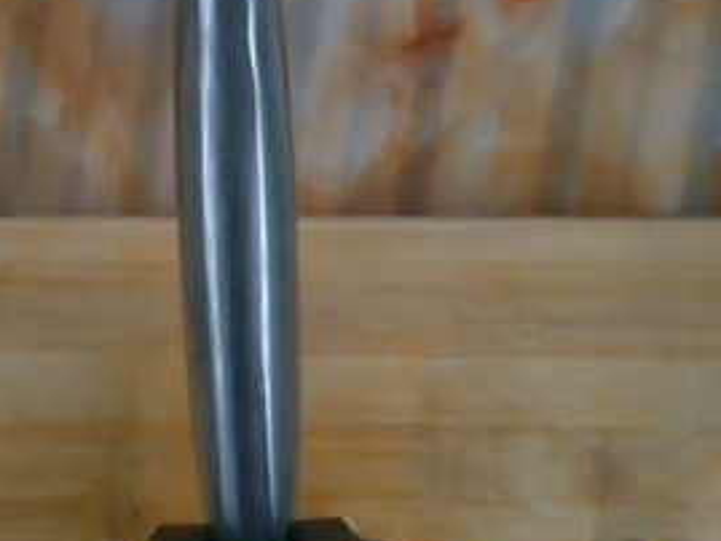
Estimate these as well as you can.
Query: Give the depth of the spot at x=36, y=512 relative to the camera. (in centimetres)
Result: 33.9 centimetres
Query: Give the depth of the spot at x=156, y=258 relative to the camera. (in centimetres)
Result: 33.7 centimetres
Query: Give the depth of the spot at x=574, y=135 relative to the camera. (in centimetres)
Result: 35.8 centimetres
